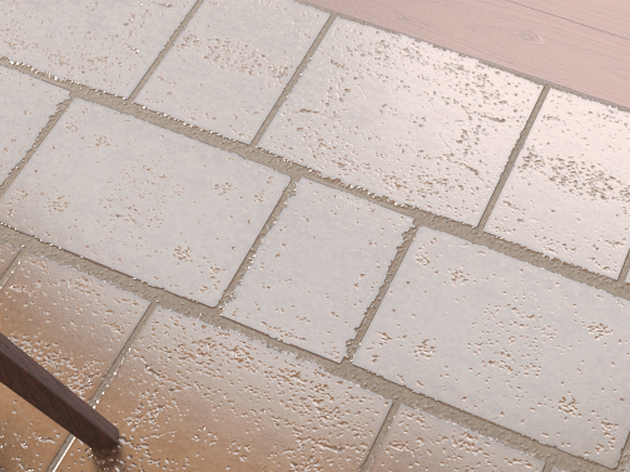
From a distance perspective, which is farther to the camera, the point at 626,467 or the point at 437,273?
the point at 437,273

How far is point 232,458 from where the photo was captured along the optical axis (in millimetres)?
2016

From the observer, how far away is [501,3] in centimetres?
256

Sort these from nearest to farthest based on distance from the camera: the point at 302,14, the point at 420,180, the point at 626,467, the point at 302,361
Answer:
the point at 626,467
the point at 302,361
the point at 420,180
the point at 302,14

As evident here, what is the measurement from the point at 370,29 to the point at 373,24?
0.02 meters

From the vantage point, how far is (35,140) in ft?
7.96

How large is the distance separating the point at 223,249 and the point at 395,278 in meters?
0.35

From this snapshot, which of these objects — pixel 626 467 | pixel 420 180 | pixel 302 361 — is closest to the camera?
pixel 626 467

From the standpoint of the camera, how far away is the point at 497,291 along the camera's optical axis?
2.16 meters

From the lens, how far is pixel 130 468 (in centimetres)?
202

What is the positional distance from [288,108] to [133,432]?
790 mm

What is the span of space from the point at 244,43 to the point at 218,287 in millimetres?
628

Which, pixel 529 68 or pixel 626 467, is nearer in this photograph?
pixel 626 467

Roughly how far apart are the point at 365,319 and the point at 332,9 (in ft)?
2.65

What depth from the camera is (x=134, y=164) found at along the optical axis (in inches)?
93.6

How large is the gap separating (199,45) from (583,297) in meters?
1.03

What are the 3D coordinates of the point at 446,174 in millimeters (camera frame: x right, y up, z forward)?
(275, 128, 2316)

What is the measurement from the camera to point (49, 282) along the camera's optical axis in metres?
2.24

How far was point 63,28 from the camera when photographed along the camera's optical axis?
102 inches

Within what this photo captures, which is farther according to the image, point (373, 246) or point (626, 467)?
point (373, 246)

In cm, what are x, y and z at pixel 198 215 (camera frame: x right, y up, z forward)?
(-24, 4, 230)

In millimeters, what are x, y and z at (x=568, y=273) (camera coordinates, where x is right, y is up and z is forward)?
(502, -74, 2174)

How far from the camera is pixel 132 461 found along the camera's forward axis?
2.03 m
